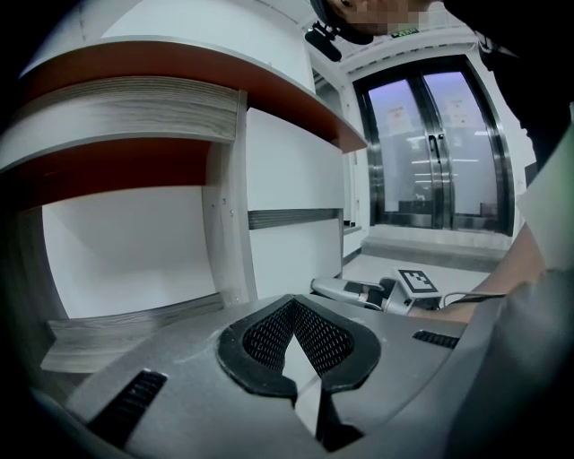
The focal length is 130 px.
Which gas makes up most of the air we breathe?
Nitrogen
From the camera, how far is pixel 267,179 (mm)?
141 millimeters, roughly.
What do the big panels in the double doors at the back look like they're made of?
They look like they're made of glass.
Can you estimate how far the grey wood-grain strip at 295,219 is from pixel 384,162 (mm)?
Looks like 2041 millimeters.
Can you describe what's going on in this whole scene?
A wide-angle camera looks out over a grey gripper with black textured jaws, next to a shelf unit with white panels and reddish-brown undersides. A person leans in from the right, near a handheld device with a black-and-white square marker. Double doors stand closed in the background.
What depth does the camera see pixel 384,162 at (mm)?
Looks like 1517 millimeters.
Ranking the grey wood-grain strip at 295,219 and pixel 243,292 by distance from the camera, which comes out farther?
The grey wood-grain strip at 295,219.
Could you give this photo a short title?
Gripper beside an open shelf unit
